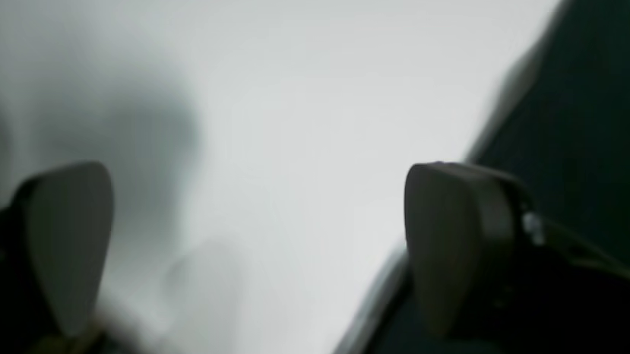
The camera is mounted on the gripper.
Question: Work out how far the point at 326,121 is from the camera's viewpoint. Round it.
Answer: 24cm

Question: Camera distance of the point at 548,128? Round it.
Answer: 26cm

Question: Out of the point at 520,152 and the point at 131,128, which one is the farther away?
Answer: the point at 520,152

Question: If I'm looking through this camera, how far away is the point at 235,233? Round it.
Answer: 21cm

